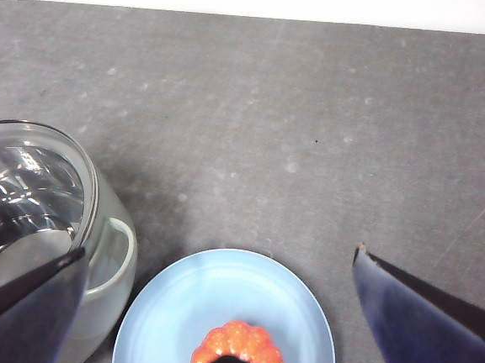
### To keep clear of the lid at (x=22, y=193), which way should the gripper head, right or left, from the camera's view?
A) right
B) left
A) right

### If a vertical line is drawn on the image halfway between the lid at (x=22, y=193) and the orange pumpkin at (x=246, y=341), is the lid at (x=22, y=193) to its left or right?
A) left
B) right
A) left

